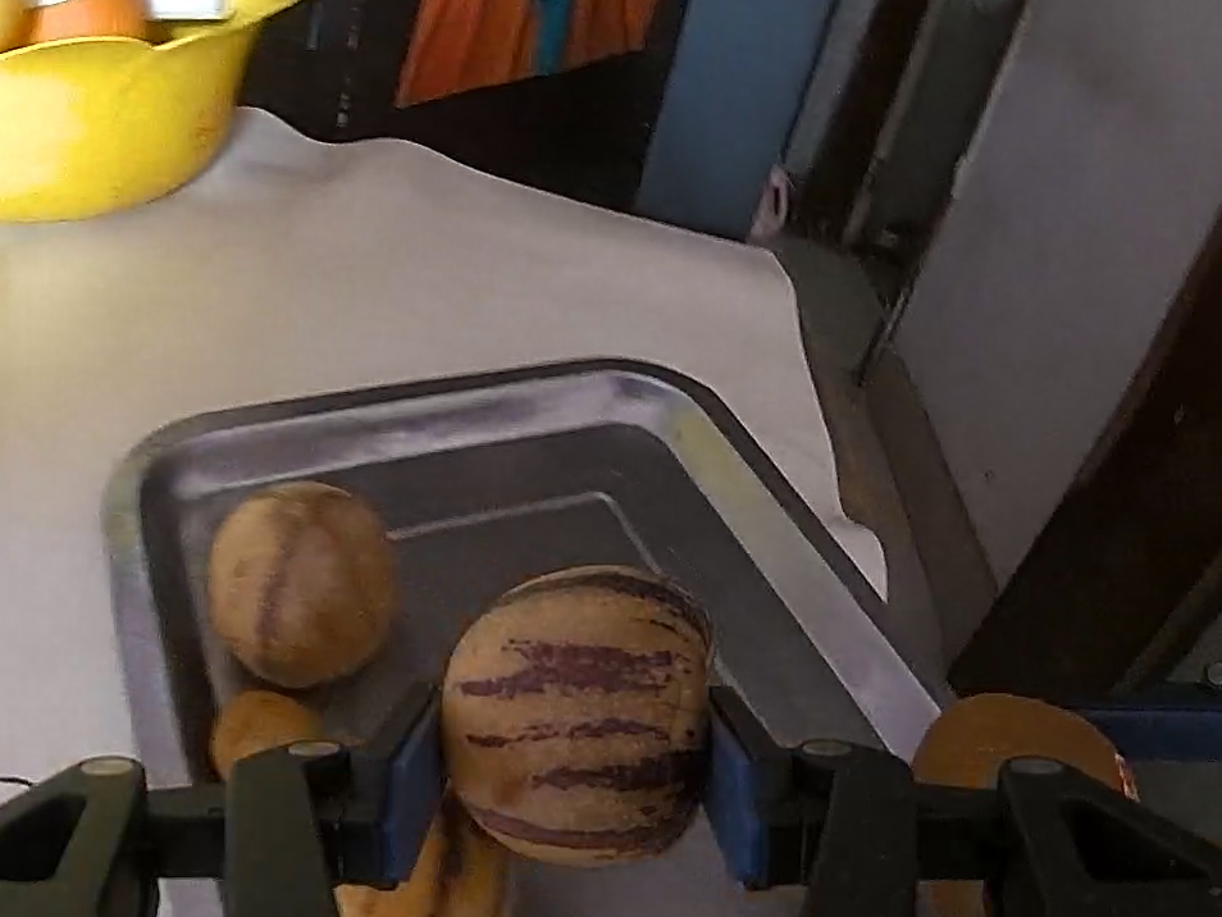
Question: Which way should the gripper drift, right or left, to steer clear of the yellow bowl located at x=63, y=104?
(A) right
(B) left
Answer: (A)

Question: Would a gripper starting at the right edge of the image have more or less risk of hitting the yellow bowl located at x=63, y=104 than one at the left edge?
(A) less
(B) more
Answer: (A)

